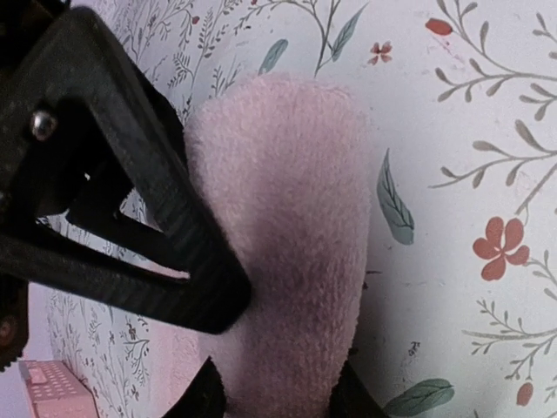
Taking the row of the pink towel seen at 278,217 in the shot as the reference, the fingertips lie below it.
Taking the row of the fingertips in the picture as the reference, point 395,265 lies above it.
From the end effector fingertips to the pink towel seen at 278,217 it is 2.2 inches.
